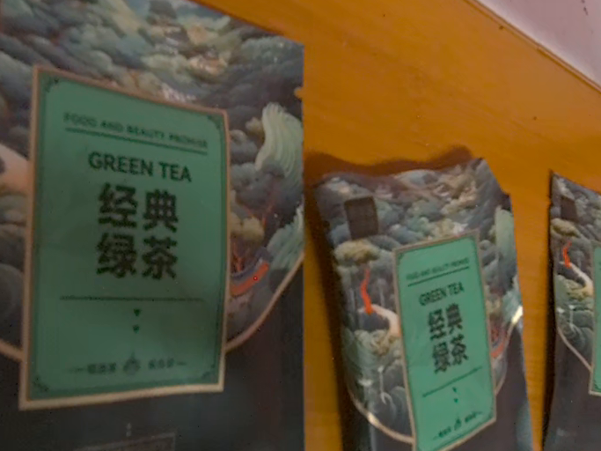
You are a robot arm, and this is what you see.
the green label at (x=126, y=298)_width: 0.04 metres
